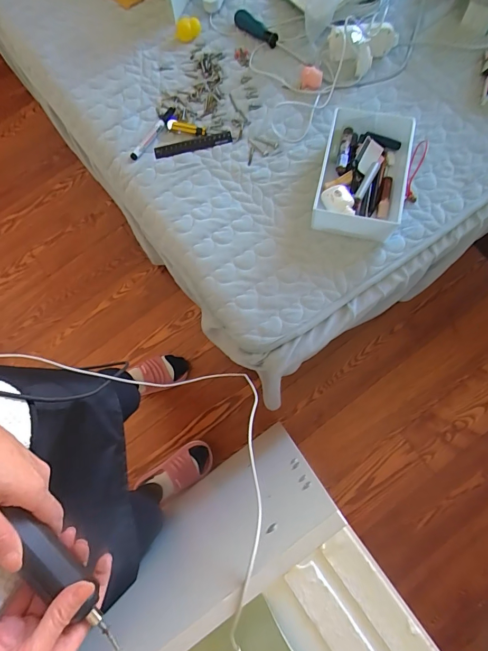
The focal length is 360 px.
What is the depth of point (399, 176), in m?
0.63
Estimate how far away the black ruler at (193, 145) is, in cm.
72.1
